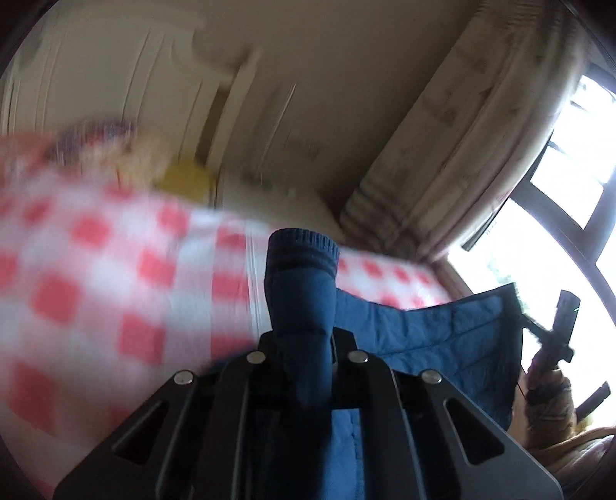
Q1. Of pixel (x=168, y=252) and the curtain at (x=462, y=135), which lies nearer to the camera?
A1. pixel (x=168, y=252)

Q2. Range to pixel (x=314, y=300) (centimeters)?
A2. 9 cm

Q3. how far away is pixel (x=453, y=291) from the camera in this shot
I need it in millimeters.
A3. 694 mm

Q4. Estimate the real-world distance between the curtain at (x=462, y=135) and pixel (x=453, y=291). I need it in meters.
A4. 0.60 m

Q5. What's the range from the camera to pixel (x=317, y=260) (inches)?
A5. 4 in

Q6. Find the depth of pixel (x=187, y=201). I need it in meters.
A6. 0.70 m

